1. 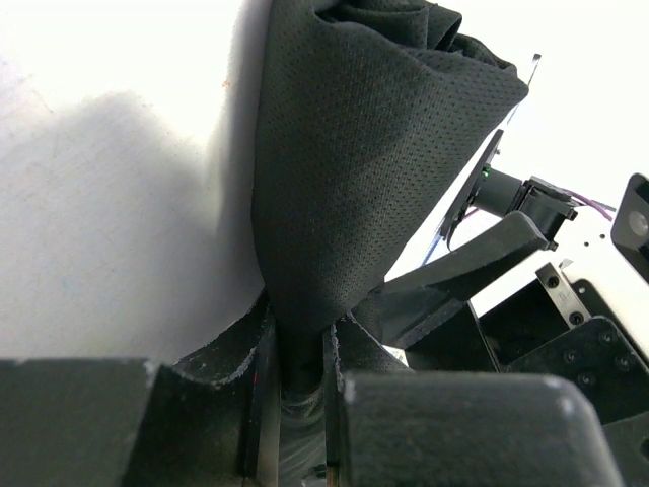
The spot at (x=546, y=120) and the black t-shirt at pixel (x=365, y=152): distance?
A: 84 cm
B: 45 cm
A
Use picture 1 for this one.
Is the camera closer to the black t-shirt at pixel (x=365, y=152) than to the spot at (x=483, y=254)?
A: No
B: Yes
B
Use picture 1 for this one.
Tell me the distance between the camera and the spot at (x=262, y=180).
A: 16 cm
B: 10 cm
B
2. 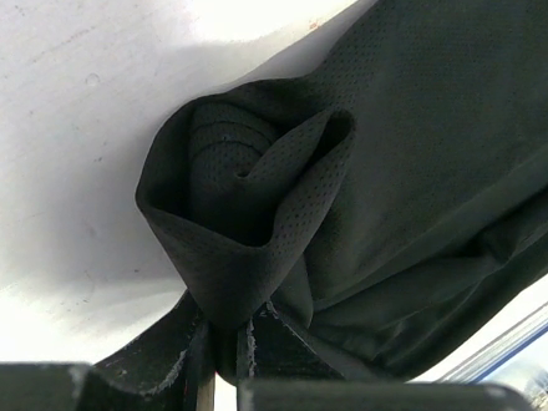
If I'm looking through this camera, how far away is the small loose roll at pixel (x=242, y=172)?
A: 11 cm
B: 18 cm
A
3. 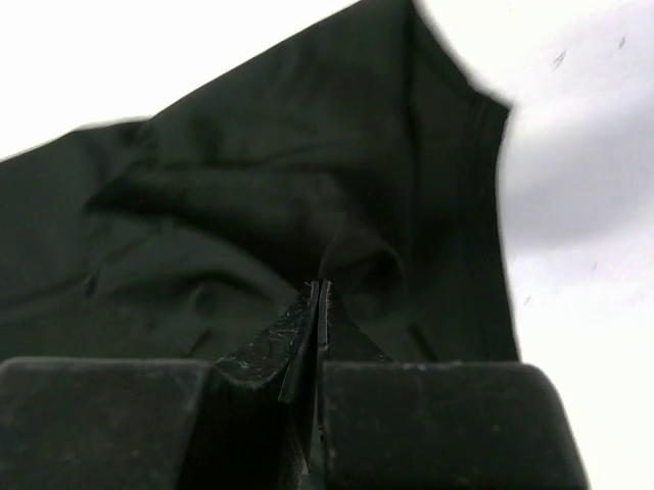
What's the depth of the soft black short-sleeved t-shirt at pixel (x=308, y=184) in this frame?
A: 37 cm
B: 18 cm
B
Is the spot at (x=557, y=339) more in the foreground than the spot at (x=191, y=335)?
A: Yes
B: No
A
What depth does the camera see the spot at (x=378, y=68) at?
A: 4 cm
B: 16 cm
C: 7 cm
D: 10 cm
B
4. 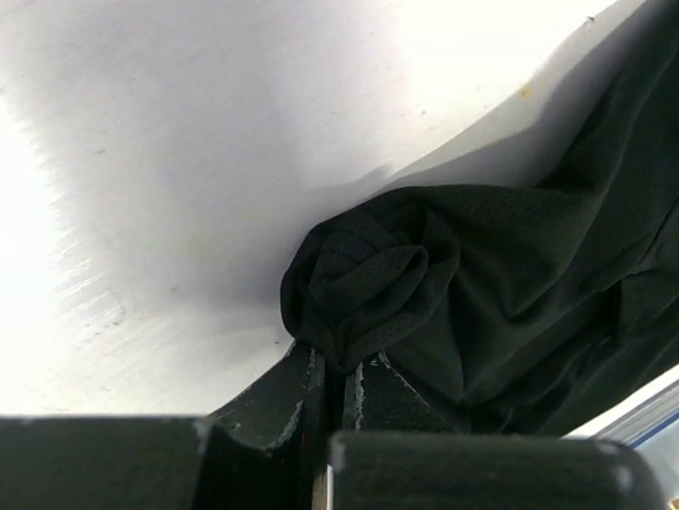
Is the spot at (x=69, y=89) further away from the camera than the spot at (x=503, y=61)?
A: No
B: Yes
A
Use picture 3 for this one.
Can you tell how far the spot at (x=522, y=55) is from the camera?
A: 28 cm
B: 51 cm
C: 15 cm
C
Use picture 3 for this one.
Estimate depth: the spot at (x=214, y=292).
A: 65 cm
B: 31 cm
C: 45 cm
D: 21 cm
D
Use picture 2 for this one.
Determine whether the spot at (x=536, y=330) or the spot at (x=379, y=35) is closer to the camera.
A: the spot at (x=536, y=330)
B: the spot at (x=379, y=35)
B
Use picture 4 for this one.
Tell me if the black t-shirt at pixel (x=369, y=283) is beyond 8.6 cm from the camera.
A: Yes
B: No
A
